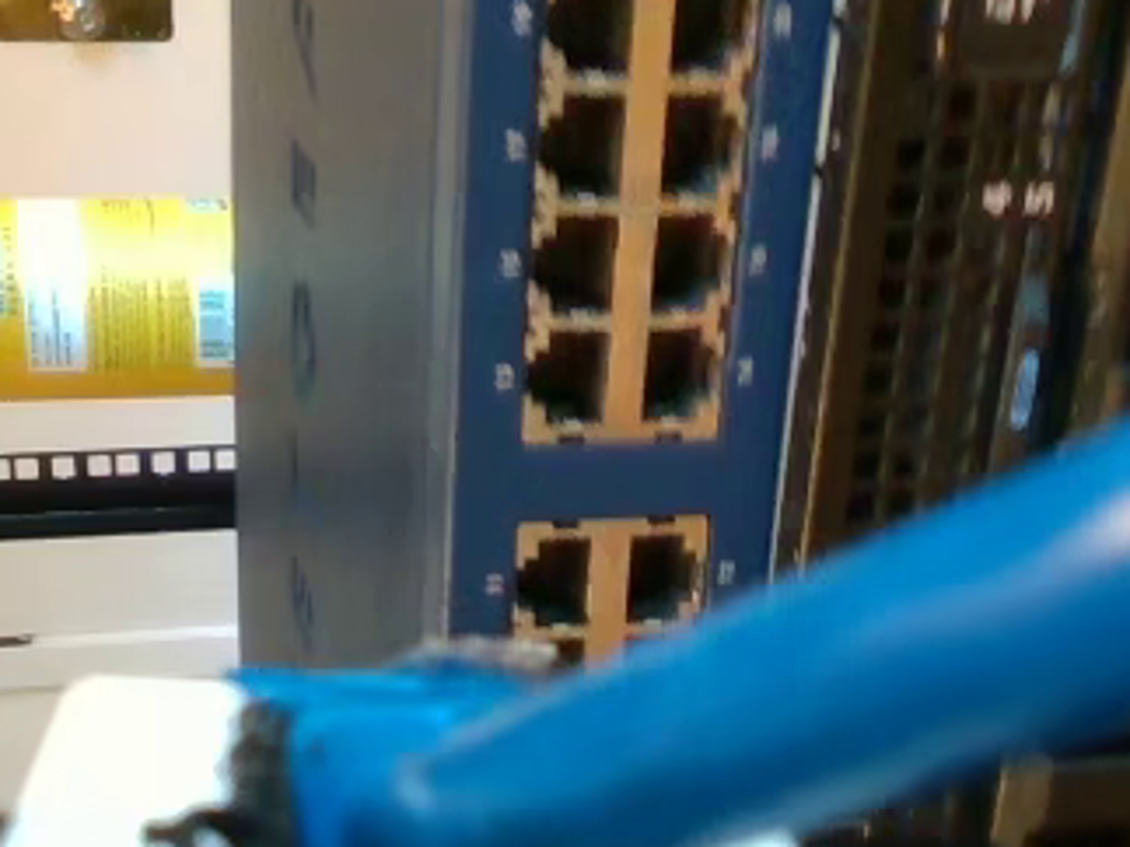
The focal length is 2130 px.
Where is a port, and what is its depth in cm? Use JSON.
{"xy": [571, 264], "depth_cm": 26.7}
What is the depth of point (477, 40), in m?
0.251
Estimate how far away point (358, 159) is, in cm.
31.6
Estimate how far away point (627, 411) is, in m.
0.278
